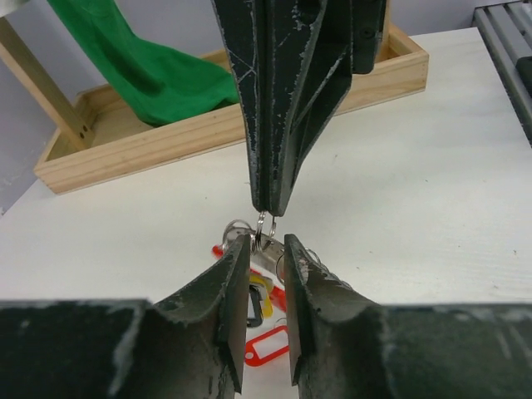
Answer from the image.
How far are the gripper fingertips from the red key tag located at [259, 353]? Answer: 15.5 cm
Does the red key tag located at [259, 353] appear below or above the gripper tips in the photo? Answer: below
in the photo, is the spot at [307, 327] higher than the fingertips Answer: no
